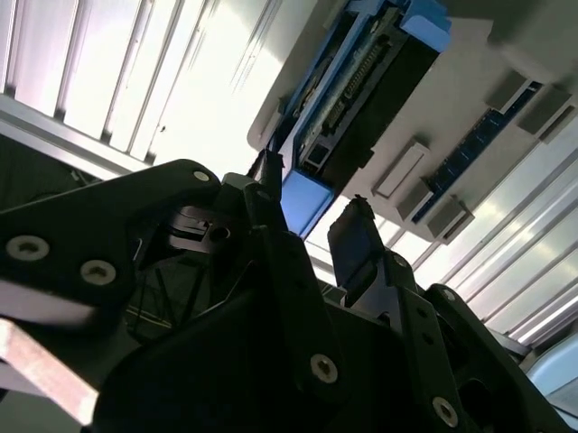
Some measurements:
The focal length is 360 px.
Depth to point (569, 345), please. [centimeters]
About 38.2 centimeters.
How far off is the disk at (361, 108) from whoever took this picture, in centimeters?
About 13.6 centimeters.
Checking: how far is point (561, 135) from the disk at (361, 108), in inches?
About 10.2 inches.
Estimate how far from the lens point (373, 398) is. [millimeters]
About 70 millimeters.
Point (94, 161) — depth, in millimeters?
About 317 millimeters.
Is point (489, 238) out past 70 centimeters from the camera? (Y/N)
N.
